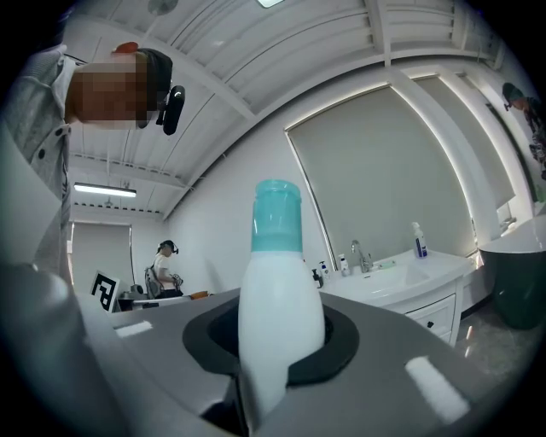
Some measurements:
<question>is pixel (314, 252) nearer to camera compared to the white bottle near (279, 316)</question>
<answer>no</answer>
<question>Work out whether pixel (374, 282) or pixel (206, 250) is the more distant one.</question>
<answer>pixel (206, 250)</answer>
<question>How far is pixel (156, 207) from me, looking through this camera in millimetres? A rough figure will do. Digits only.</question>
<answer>2633</answer>
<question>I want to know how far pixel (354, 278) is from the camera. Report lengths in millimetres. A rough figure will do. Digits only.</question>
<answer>767</answer>
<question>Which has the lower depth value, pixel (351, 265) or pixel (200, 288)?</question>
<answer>pixel (351, 265)</answer>
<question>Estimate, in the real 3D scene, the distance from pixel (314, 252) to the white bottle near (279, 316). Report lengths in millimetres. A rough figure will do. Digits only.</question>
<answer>1088</answer>
